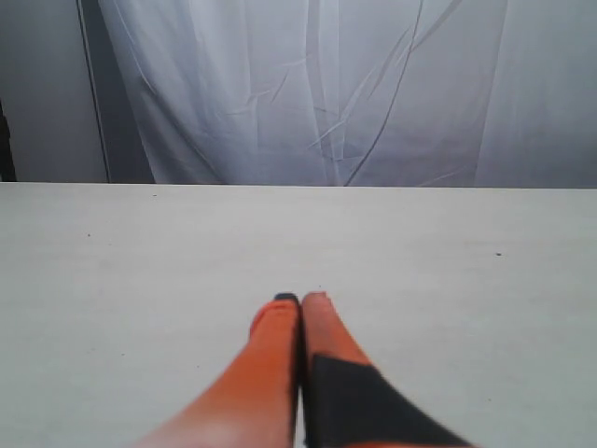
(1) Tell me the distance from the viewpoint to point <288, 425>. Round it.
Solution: 7 cm
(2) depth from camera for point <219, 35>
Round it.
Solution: 77 cm
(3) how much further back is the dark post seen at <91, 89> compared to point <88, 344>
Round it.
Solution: 51 cm
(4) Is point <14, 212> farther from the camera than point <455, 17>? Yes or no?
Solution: no
